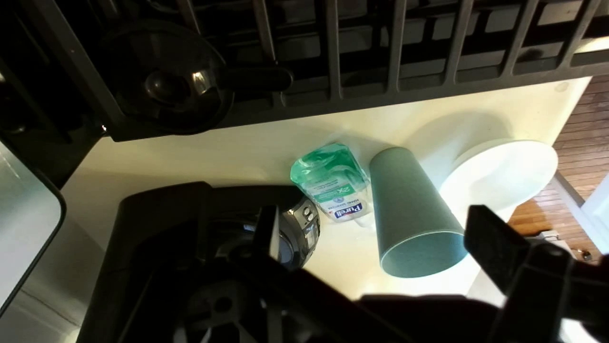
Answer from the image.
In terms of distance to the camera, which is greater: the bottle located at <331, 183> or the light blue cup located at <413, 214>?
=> Probably the bottle.
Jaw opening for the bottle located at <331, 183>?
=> 6.7 cm
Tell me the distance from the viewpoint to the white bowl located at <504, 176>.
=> Its depth is about 44.4 cm.
